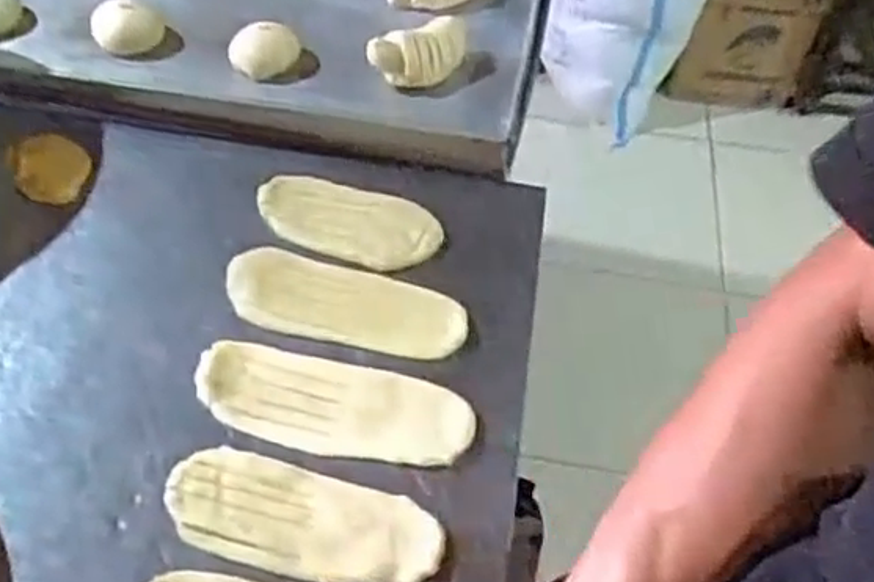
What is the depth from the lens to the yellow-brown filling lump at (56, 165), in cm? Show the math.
Edges: (11, 167), (93, 167)
Physical size parallel to the image plane ~ 6.1 cm
Apparent size = 93 - 11 = 82 px
Focal length ~ 950 px
Depth = focal length * physical size / apparent size = 950 * 6.1 / 82 = 70.7 cm
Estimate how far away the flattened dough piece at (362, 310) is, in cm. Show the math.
Edges: (225, 273), (468, 337)
Physical size parallel to the image plane ~ 16.7 cm
Apparent size = sqrt((468 - 225)**2 + (337 - 273)**2) = 251 px
Depth = focal length * physical size / apparent size = 950 * 16.7 / 251 = 63.2 cm
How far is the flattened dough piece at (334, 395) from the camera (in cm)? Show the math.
Edges: (194, 379), (474, 438)
Physical size parallel to the image plane ~ 17.6 cm
Apparent size = sqrt((474 - 194)**2 + (438 - 379)**2) = 286 px
Depth = focal length * physical size / apparent size = 950 * 17.6 / 286 = 58.5 cm
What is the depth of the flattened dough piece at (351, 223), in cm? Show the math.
Edges: (255, 198), (443, 242)
Physical size parallel to the image plane ~ 13.8 cm
Apparent size = sqrt((443 - 255)**2 + (242 - 198)**2) = 193 px
Depth = focal length * physical size / apparent size = 950 * 13.8 / 193 = 67.9 cm
